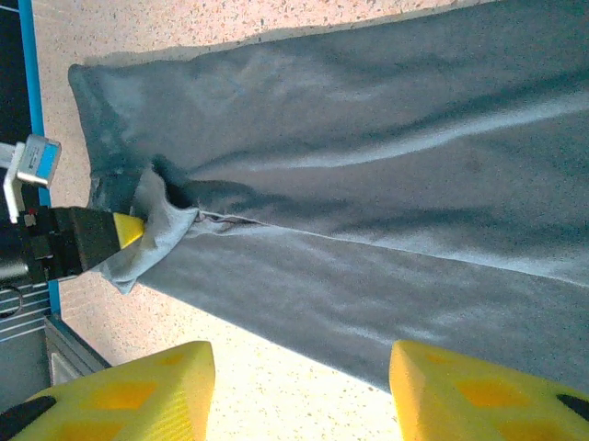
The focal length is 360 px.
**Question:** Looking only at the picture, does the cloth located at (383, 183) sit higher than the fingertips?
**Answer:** Yes.

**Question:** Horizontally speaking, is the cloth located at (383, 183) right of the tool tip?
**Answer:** Yes.

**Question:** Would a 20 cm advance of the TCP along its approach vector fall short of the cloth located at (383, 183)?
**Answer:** No.

